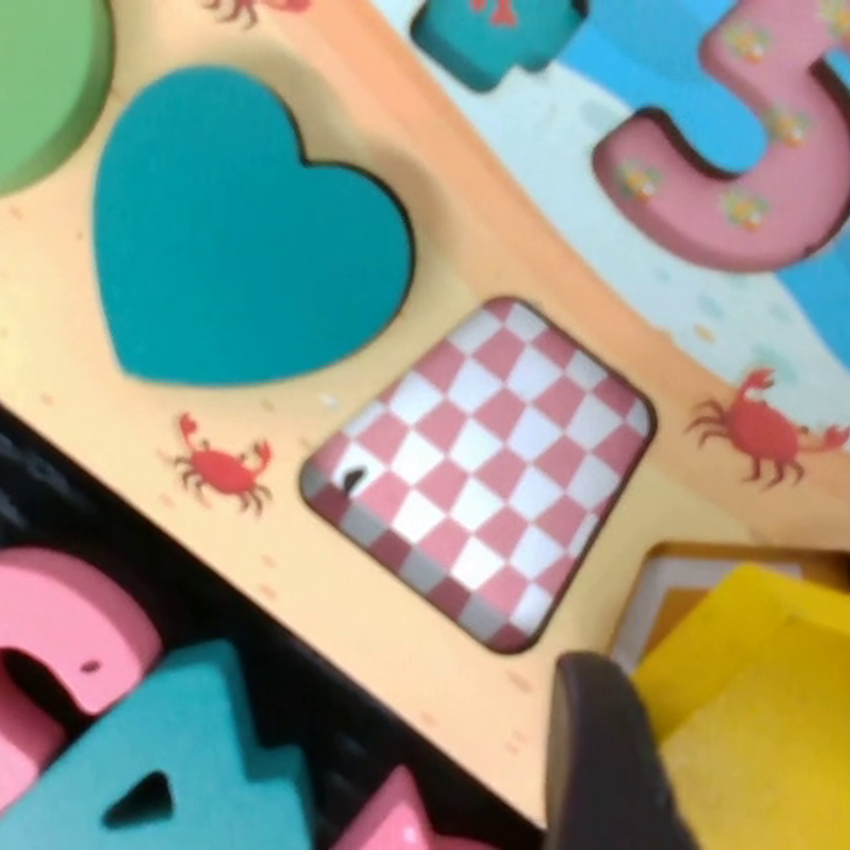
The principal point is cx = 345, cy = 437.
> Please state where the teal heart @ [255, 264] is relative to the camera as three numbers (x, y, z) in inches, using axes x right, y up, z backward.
[-0.4, 0.8, -4.8]
